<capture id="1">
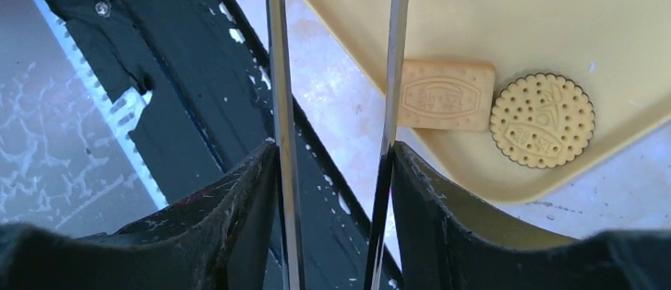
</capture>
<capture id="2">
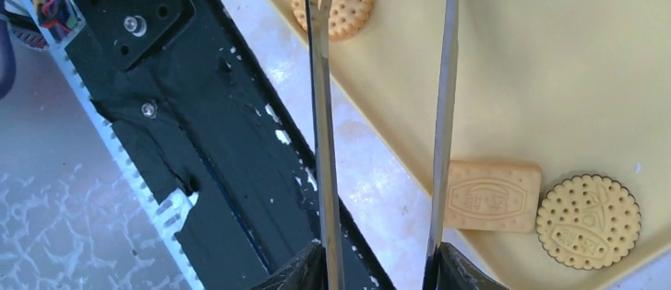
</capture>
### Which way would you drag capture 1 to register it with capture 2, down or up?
Down.

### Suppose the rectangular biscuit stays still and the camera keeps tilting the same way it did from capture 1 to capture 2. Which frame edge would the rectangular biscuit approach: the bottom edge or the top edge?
The bottom edge.

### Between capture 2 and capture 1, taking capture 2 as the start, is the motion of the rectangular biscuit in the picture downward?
No.

